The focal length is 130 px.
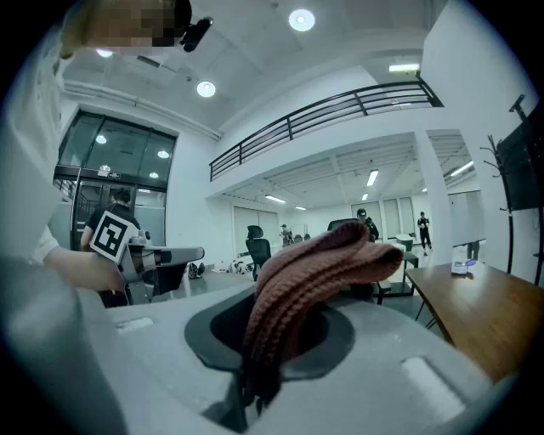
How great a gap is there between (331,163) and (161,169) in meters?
4.74

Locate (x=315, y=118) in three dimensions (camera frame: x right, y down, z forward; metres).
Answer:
(0.860, -2.040, 2.161)

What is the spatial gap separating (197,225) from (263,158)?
2836 mm

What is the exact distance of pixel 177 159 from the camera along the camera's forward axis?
10.472 feet

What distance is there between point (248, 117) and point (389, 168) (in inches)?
175.33

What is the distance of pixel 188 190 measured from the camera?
3.49 metres

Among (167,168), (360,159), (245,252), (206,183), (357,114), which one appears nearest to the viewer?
(357,114)

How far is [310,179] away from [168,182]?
420.2 centimetres

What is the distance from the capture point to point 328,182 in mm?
3873

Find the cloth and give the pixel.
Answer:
(313, 277)

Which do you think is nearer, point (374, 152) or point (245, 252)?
point (374, 152)

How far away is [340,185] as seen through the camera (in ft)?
12.82

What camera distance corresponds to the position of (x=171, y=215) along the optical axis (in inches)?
120.00

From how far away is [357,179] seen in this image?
3.66 m

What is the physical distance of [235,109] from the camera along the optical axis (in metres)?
3.33

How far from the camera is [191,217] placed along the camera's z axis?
11.592 ft

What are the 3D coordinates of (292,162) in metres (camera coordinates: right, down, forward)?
(0.362, -1.046, 2.277)

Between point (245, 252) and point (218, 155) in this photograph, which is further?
point (245, 252)
